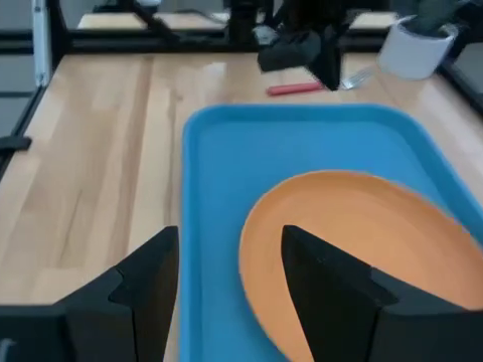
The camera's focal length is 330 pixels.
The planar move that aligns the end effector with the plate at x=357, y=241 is 165mm right and 131mm down.
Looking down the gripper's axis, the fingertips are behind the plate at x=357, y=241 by 218mm.
